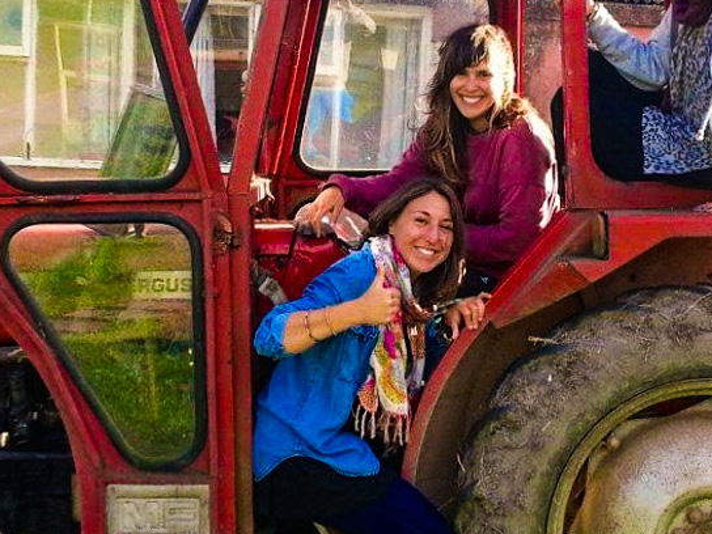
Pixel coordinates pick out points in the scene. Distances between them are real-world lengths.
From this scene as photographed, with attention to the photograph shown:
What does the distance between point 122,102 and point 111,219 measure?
0.32 metres

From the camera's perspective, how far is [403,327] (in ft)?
9.51

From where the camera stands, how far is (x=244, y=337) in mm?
2756

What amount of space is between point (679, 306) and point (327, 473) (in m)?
1.02

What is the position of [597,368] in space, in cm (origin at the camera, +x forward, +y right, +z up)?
(267, 62, -26)

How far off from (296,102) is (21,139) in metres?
1.53

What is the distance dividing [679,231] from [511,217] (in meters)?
0.53

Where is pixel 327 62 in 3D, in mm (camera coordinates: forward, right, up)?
(4094, -111, 808)

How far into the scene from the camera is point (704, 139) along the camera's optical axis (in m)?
2.73

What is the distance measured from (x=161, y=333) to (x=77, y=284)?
0.84 ft

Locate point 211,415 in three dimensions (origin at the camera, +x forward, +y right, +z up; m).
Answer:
(2.78, -0.38, -0.39)

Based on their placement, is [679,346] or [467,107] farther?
[467,107]

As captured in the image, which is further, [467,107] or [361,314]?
[467,107]

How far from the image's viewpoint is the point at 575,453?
8.94ft

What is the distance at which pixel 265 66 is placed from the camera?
9.00ft

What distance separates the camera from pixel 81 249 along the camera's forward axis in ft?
9.14

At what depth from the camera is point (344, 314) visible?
2.64m

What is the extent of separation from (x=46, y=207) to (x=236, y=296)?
54 cm

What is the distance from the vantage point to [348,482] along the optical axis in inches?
110

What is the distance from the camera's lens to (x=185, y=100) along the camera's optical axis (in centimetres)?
270
